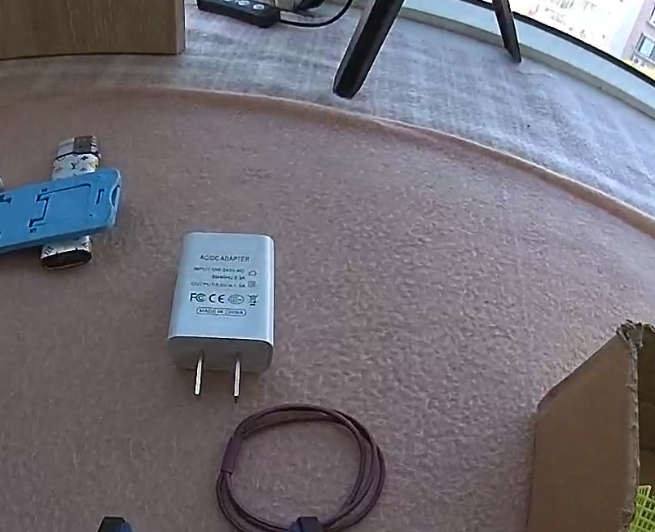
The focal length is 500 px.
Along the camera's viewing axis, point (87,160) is 8.8 inches out.
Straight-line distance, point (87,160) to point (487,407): 8.3 inches.
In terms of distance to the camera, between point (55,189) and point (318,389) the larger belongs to point (55,189).
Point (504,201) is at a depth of 10.3 inches.
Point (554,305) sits 8.8 inches from the camera.
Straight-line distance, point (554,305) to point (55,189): 9.2 inches.
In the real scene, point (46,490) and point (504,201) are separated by 10.0 inches, point to point.
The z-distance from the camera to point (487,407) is 7.3 inches.
